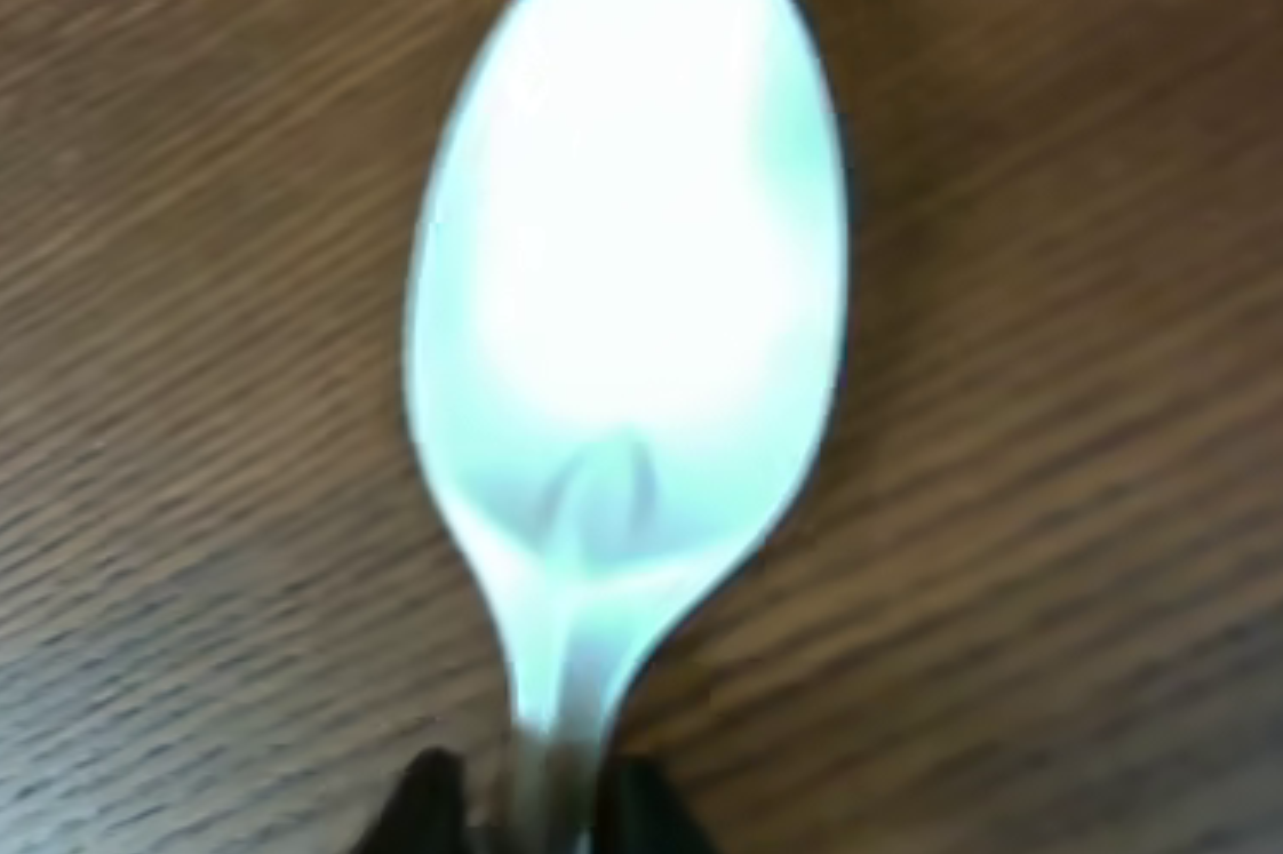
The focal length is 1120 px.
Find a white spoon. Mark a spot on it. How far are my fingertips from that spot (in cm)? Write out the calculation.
Where the fingertips would meet: at (532, 806), depth ≈ 9.5 cm
White spoon: at (626, 282), depth ≈ 10.1 cm
Forward = object depth − fingertip depth = 10.1 − 9.5 = 0.6 cm
Right of the fingertips ≈ 0.8 cm
Down from the fingertips ≈ -4.5 cm
Total distance = √(forward² + right² + down²) = √(0.6² + 0.8² + (-4.5)²) = 4.6 cm
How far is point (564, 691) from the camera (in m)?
0.10
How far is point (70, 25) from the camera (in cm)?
12.6
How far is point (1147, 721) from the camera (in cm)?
9.2
